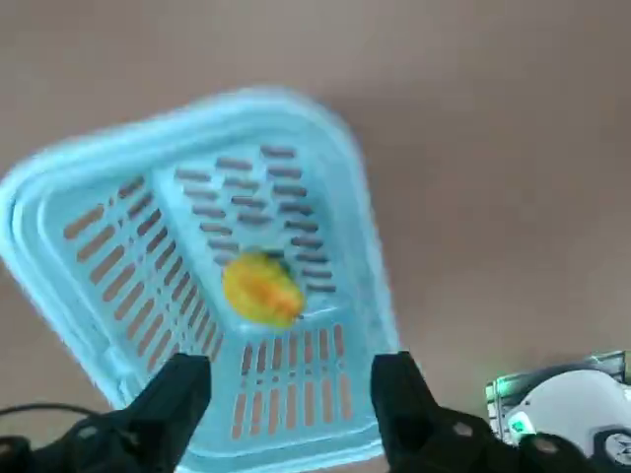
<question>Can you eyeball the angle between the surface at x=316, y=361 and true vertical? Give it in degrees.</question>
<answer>5</answer>
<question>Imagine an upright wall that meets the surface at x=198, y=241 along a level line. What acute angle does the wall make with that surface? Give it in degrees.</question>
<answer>79</answer>
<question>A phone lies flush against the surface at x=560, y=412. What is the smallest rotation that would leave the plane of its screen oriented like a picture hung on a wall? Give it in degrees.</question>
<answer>9</answer>
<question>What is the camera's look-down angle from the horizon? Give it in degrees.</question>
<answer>63</answer>
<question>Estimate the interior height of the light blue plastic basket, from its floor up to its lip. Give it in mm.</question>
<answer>179</answer>
